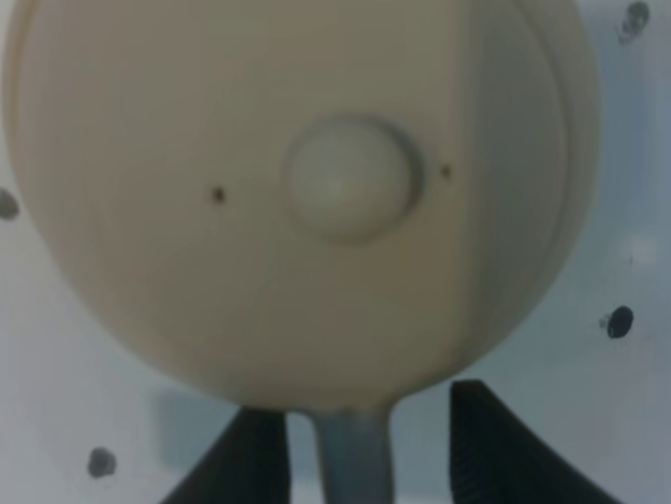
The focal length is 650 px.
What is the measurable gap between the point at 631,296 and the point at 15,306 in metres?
0.145

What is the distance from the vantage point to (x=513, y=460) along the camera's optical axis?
8.8cm

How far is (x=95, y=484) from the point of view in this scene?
15.9 centimetres

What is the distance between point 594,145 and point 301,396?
8.8cm

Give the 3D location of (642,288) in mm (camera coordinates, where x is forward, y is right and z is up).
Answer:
(164, 76, -9)

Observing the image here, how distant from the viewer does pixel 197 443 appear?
16.0 cm

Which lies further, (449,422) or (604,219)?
(604,219)

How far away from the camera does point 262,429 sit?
0.099 metres

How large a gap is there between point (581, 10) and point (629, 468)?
0.396ft

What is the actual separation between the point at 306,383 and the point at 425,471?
3.04 inches

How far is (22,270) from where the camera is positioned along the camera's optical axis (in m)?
0.142

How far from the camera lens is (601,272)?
0.161 meters

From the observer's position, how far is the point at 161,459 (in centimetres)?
16.0

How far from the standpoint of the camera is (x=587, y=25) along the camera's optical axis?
5.58 inches

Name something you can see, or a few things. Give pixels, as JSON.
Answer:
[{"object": "lid knob", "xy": [348, 181]}, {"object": "loop handle", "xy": [355, 458]}]

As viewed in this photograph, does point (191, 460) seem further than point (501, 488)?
Yes

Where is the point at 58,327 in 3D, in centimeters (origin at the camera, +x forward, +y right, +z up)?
(14.7, -6.1, -1.7)

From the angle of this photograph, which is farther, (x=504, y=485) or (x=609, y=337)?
(x=609, y=337)
